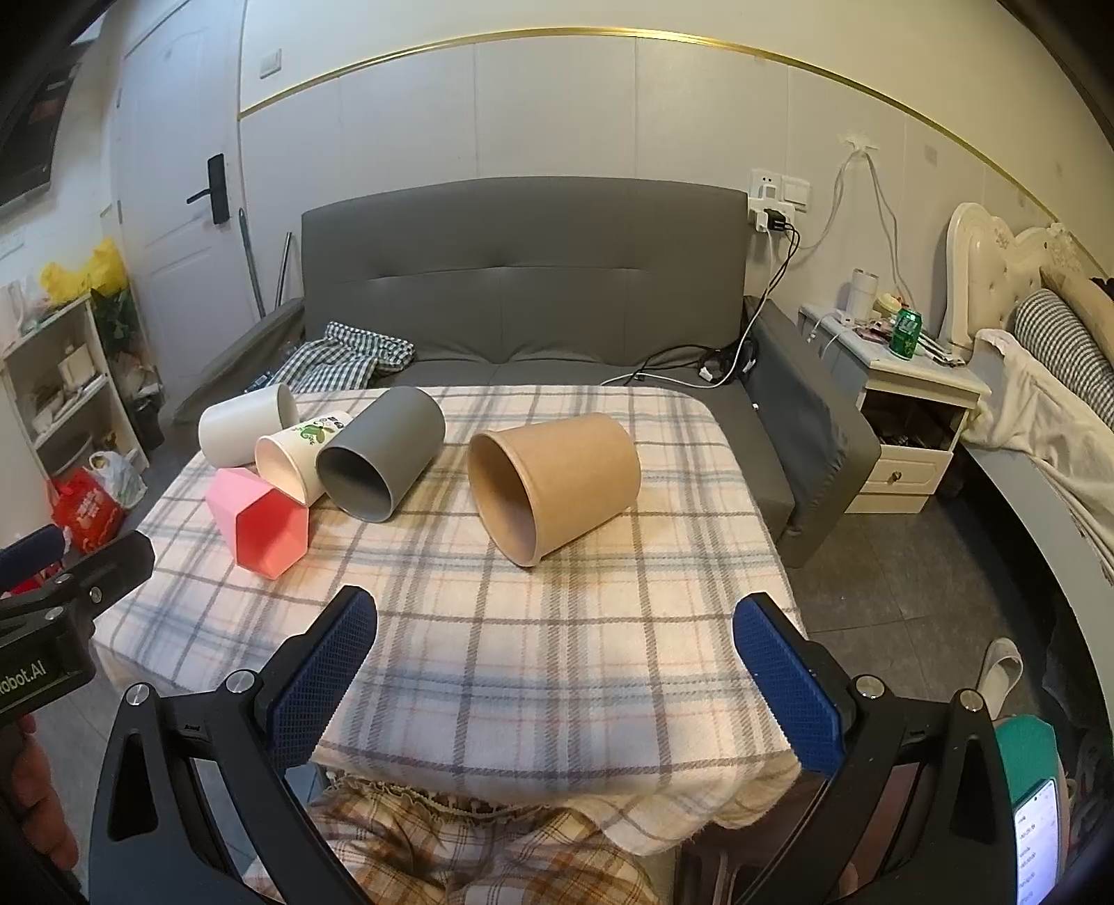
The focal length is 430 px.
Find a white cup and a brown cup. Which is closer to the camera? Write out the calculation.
White cup: pixel (284, 457), depth ≈ 28.9 cm
Brown cup: pixel (551, 482), depth ≈ 23.9 cm
Comparison: 23.9 < 28.9
Closer: brown cup
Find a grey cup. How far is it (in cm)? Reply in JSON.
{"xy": [349, 475], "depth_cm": 32.4}
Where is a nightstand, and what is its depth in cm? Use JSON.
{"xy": [914, 441], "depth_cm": 93.1}
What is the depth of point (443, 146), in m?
0.847
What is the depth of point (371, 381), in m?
0.909
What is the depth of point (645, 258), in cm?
88.0
